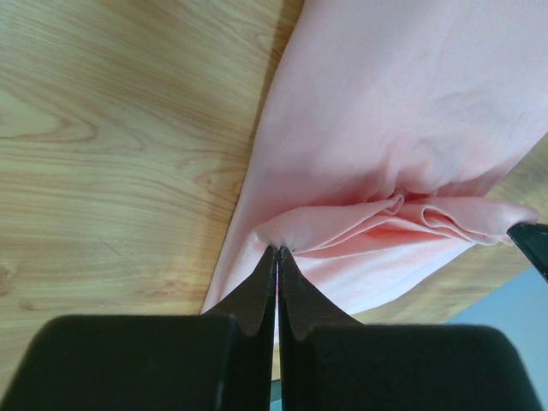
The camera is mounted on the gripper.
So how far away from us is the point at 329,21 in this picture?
119 mm
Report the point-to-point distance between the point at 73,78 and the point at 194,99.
42 mm
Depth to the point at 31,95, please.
110 mm
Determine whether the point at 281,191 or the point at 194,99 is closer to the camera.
the point at 194,99
